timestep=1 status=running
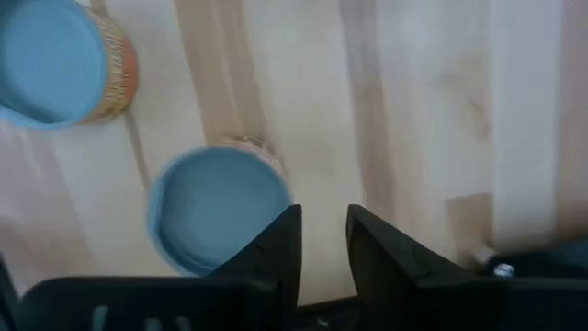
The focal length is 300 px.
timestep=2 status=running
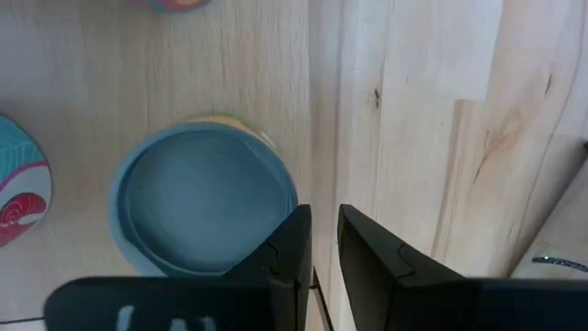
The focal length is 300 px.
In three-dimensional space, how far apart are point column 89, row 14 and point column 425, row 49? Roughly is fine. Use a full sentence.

A straight line from point column 89, row 14 to point column 425, row 49 would be 7 inches long.

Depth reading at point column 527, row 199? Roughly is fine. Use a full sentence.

From the lens, point column 527, row 199 is about 9 inches away.

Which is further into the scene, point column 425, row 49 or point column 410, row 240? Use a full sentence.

For point column 425, row 49 versus point column 410, row 240, the deeper object is point column 410, row 240.

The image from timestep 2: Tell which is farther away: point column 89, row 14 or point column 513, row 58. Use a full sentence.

Of point column 89, row 14 and point column 513, row 58, the more remote from the camera is point column 513, row 58.

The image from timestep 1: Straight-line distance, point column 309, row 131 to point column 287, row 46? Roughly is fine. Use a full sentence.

The 3D distance between point column 309, row 131 and point column 287, row 46 comes to 2 inches.

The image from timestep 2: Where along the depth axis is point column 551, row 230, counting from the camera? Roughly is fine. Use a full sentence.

The z-distance from the camera to point column 551, row 230 is 8 inches.

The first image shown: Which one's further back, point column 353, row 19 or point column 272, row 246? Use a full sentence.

Of the pair point column 353, row 19 and point column 272, row 246, the one farther out is point column 353, row 19.

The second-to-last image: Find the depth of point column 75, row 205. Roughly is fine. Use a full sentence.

The distance from the camera to point column 75, row 205 is 8 inches.

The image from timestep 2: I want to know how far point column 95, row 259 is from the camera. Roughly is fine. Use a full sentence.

The camera is separated from point column 95, row 259 by 6 inches.

